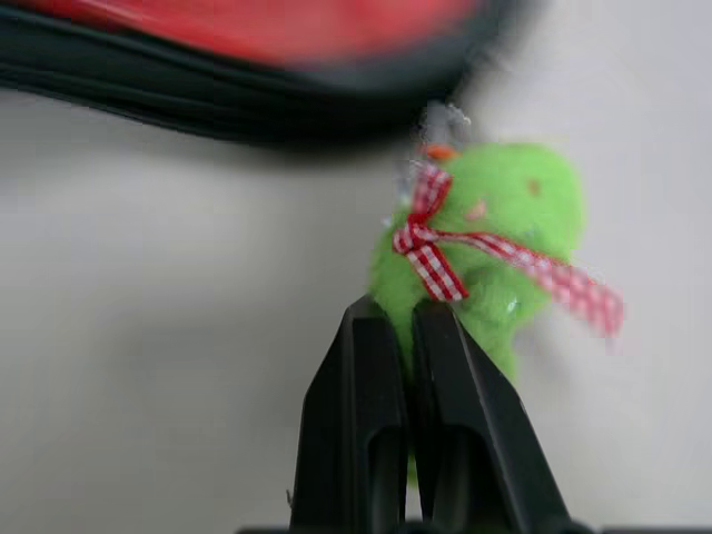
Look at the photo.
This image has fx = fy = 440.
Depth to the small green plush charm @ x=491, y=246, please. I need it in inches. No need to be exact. 4 inches
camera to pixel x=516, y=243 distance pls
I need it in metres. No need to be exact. 0.10 metres
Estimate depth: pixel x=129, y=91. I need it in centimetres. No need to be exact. 11 centimetres
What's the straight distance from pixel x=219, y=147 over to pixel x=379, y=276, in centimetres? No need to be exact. 6 centimetres
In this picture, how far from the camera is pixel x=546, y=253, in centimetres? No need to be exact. 10 centimetres
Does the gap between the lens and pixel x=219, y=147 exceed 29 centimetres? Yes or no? No
